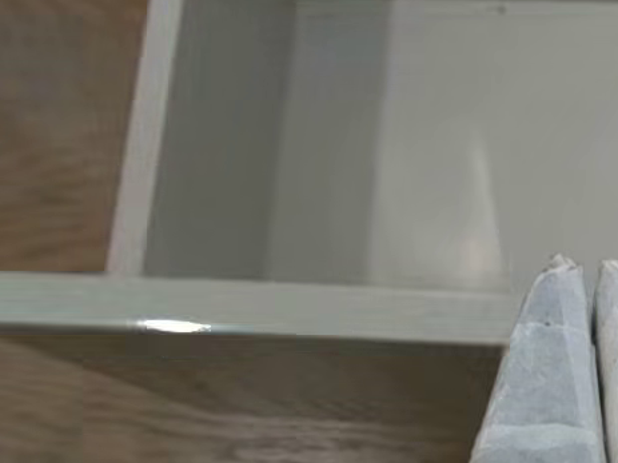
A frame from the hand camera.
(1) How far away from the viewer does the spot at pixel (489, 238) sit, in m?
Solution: 0.511 metres, roughly.
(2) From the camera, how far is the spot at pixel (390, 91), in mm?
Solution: Around 561 millimetres.
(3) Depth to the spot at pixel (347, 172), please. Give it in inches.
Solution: About 21.6 inches.
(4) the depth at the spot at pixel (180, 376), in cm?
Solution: Close to 40.4 centimetres.
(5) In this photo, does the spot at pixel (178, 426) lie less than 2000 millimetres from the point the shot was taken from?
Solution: Yep
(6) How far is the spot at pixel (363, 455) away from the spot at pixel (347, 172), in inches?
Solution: The distance is about 16.2 inches.
